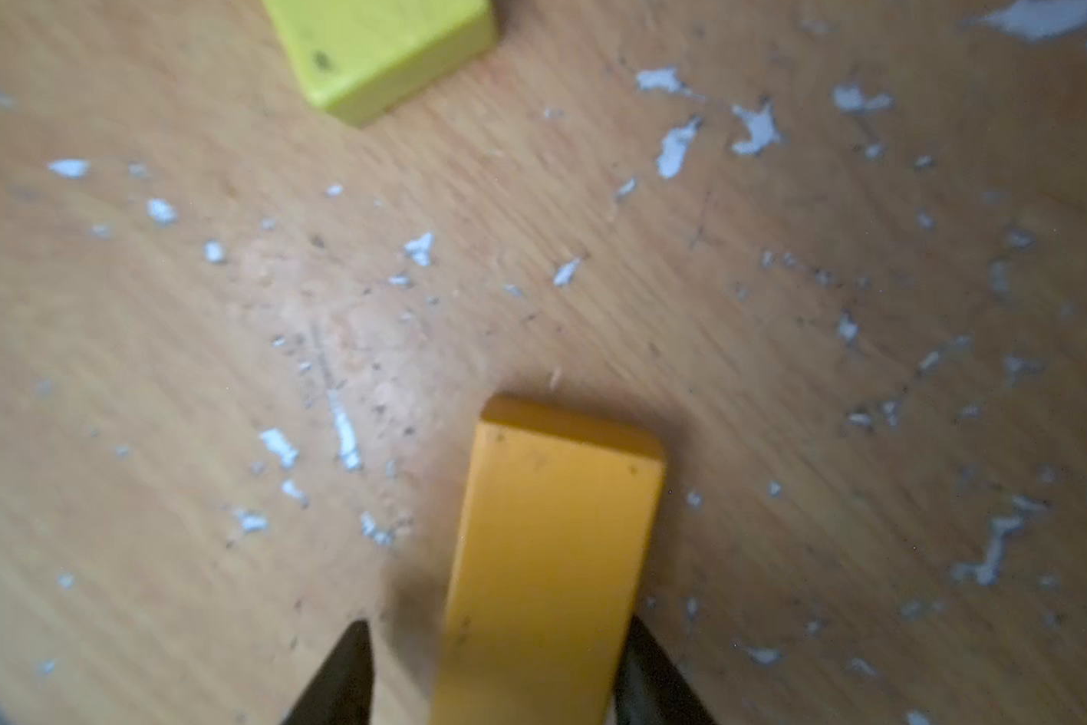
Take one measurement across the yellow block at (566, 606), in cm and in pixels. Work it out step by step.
Physical size: about 2.8 cm
Edge pixels: (452, 580), (629, 621)
Size in the image = sqrt((629 - 452)^2 + (621 - 580)^2) = 182 px
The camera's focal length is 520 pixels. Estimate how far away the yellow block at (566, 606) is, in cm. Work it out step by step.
Distance from the camera = focal length * physical size / size in the image = 520 * 2.8 / 182 = 8.0 cm
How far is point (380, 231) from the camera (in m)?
0.090
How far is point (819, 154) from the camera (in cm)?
7.9
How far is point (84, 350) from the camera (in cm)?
10.3
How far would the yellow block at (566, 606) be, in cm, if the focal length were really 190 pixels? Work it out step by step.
Distance from the camera = focal length * physical size / size in the image = 190 * 2.8 / 182 = 2.9 cm
